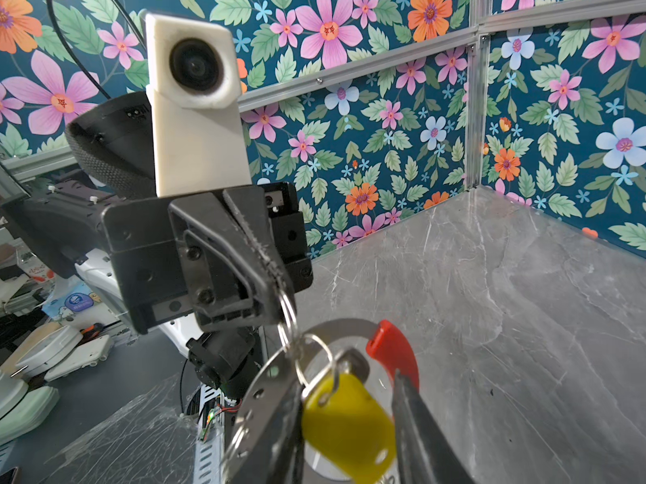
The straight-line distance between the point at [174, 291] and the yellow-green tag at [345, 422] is 4.4 inches.
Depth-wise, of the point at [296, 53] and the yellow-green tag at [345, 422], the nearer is the yellow-green tag at [345, 422].
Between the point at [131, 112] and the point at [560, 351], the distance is 22.9 inches.
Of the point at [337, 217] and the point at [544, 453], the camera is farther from the point at [337, 217].
